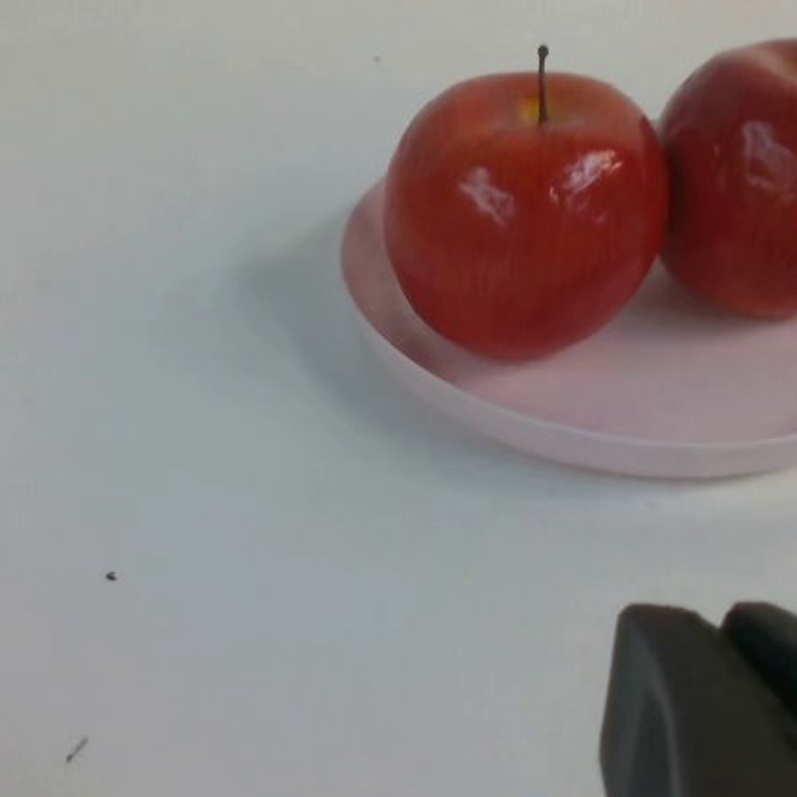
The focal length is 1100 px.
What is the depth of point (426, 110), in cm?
31.9
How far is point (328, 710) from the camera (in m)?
0.25
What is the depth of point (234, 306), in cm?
37.7
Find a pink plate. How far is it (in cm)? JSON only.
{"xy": [684, 392], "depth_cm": 32.7}
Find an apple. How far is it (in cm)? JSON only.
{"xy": [527, 192], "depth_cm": 28.8}
